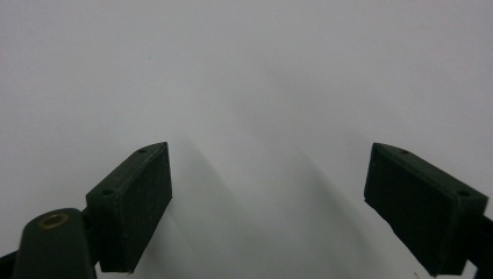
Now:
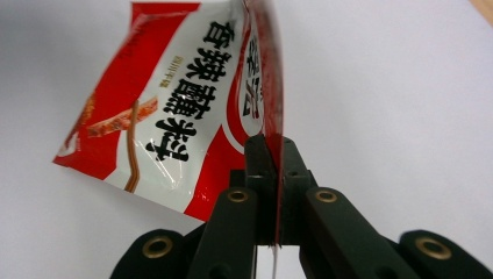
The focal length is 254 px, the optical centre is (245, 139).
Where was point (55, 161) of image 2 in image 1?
out of view
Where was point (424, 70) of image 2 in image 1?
out of view
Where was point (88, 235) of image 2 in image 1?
out of view
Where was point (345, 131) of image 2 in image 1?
out of view
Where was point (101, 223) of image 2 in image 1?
out of view
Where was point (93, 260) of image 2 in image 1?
out of view
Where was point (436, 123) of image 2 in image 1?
out of view
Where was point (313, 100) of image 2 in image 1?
out of view
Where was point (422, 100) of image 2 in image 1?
out of view
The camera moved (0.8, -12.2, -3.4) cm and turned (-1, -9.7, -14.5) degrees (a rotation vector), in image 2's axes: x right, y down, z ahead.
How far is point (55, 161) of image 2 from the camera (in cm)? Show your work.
Same point in image 1: out of view, so can't triangulate
Depth ≈ 17.8 cm
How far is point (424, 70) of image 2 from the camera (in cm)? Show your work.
Same point in image 1: out of view, so can't triangulate
Depth ≈ 25.0 cm
